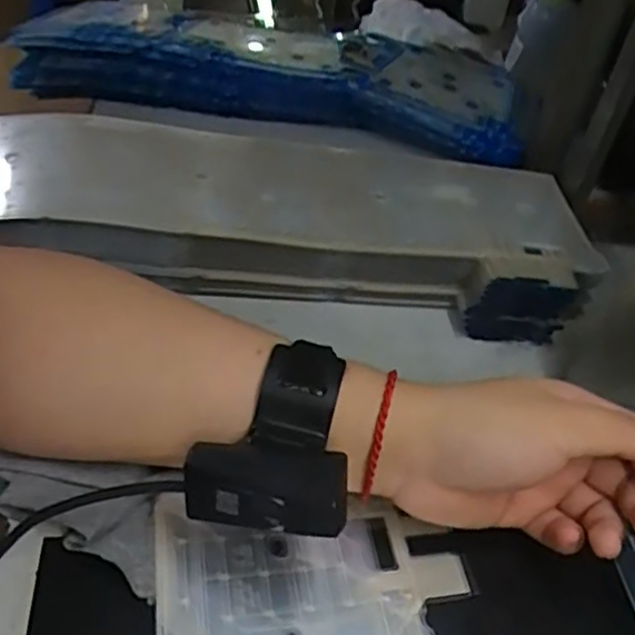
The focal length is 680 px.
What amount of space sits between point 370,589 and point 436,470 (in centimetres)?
7.2

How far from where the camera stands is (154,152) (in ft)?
1.553

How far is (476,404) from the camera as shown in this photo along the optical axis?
1.040ft

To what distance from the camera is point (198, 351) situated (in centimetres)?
32.1

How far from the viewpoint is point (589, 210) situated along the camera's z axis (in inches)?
23.51

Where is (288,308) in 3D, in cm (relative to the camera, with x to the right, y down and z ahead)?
(-2.0, -0.6, 46.8)

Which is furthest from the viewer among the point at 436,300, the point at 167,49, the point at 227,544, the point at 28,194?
the point at 167,49

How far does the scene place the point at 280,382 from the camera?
316 mm

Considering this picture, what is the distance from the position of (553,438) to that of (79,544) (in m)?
0.219

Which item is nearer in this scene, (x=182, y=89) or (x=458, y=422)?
(x=458, y=422)

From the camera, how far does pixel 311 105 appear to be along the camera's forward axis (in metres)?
0.632

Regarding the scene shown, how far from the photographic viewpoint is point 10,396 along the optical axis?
1.016 ft

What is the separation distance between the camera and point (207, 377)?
31.8 centimetres

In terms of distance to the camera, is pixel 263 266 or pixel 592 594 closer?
pixel 263 266

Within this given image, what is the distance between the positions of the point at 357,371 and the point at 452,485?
67 millimetres

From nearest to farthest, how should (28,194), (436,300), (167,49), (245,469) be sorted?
1. (245,469)
2. (28,194)
3. (436,300)
4. (167,49)

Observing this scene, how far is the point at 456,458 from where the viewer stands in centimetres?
30.2

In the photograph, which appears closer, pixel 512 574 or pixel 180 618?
pixel 180 618

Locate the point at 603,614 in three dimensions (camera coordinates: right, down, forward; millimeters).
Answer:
(240, 250, 579)

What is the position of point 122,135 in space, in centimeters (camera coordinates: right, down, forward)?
(-13.8, -12.9, 48.1)

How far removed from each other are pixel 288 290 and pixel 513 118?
30.1cm

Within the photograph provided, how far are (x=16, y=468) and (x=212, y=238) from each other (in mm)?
176

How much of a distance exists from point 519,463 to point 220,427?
5.30 inches
